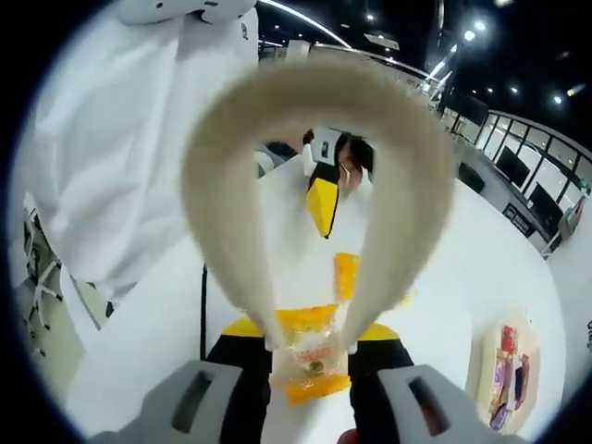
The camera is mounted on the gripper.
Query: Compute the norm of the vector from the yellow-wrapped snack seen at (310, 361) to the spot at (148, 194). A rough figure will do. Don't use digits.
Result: two hundred twelve millimetres
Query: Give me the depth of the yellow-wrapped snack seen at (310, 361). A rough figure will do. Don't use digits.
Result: one hundred fifteen millimetres
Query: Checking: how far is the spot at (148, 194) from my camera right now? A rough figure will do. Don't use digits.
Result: one hundred fifty millimetres
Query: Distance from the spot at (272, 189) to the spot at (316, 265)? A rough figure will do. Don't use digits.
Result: one hundred twenty-four millimetres
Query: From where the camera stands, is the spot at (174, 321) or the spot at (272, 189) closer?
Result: the spot at (174, 321)
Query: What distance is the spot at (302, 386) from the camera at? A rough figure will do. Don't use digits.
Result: one hundred four millimetres
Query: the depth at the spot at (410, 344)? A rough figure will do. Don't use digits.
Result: one hundred thirty-eight millimetres
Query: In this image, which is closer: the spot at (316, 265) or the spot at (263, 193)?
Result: the spot at (316, 265)
